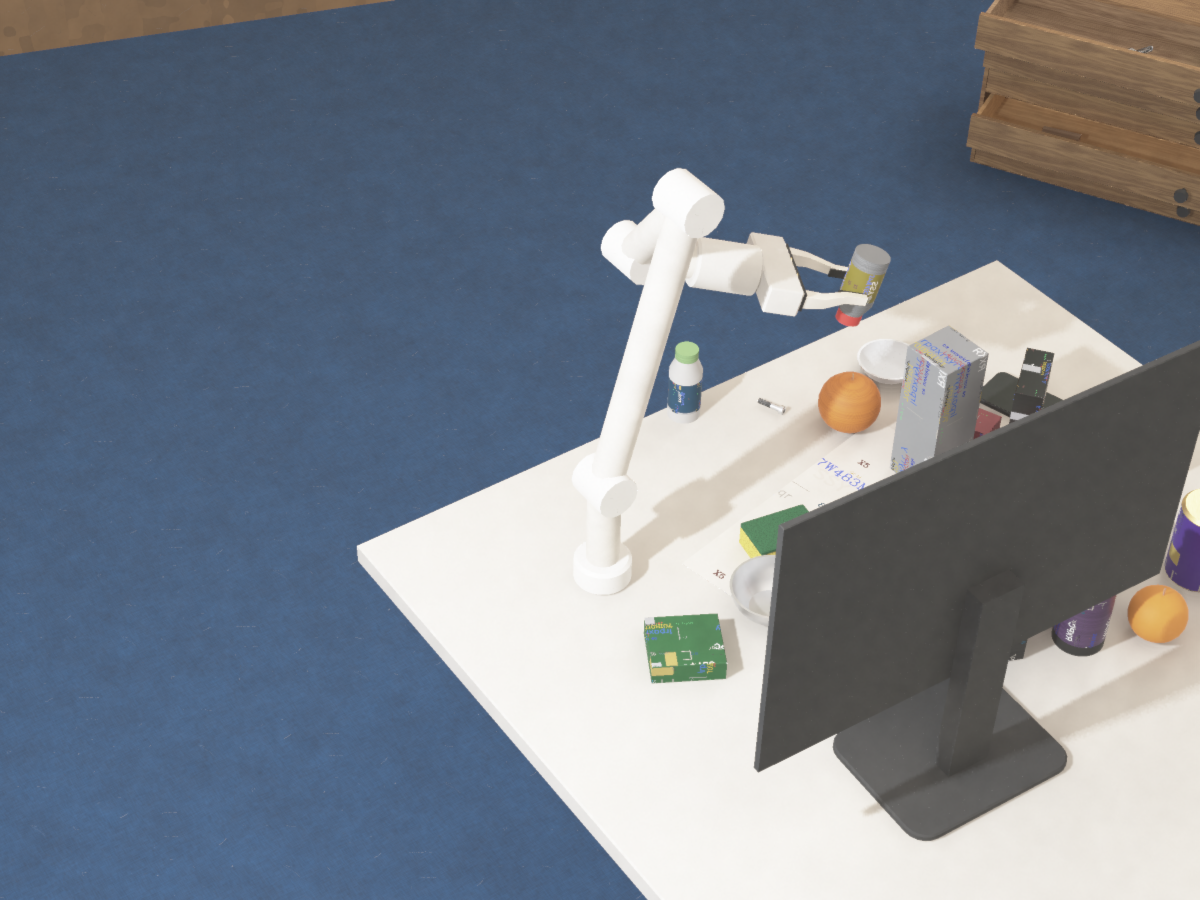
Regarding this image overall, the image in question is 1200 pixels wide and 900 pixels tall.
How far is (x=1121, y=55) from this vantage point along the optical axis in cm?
377.0

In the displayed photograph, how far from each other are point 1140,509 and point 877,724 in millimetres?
376

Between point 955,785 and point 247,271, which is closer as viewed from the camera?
point 955,785

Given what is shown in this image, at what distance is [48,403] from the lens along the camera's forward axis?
361.5 centimetres

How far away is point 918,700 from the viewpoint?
2.32m

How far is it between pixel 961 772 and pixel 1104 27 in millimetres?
2161

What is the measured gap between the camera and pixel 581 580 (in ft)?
8.02

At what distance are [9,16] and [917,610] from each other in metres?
3.06

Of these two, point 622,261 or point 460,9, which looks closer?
point 622,261

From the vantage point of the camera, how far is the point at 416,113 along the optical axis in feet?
14.23

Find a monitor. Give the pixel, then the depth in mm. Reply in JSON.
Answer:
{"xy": [968, 593], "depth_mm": 2075}

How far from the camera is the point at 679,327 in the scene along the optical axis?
12.491 feet

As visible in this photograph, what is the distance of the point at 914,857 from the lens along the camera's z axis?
216.9 centimetres

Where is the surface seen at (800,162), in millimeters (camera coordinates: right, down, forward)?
(412, -591, 4224)

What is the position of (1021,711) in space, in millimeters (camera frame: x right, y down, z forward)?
(474, 294, 2311)

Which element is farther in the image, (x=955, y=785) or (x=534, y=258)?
(x=534, y=258)

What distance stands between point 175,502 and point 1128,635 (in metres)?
1.68

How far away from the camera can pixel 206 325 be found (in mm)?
3788
